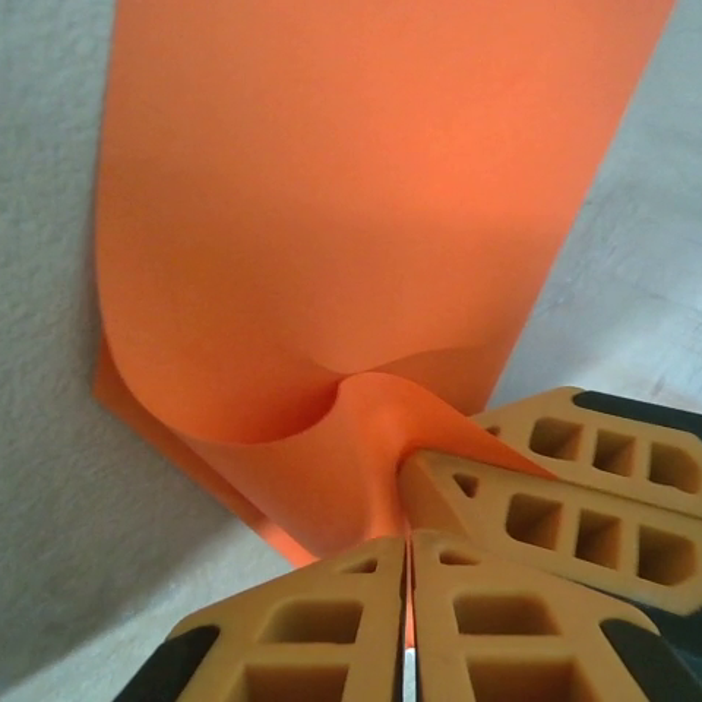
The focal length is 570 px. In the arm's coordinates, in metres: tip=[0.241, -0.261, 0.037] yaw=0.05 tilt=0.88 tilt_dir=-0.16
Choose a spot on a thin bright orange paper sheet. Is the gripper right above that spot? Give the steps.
Thin bright orange paper sheet: at (344, 183)
Going straight down, the gripper lands at: (343, 510)
Gap right in the image ≈ 0.012 m
Gap up in the image ≈ 0.054 m
Image right, in the arm's axes = (cos(yaw), sin(yaw)) = (cos(0.05), sin(0.05)) = (0.999, 0.050)
Image up, in the arm's axes = (-sin(yaw), cos(yaw)) = (-0.050, 0.999)
Move = gap right × image right + gap up × image up = 0.012 × (0.999, 0.050) + 0.054 × (-0.050, 0.999) = (0.009, 0.055) m
Goal = tip + move = (0.241, -0.261) + (0.009, 0.055) = (0.250, -0.206) m
Length of the move = √(0.009² + 0.055²) = 0.056 m
Lined up (within 0.02 m)? 0.056 ≥ 0.02, so no
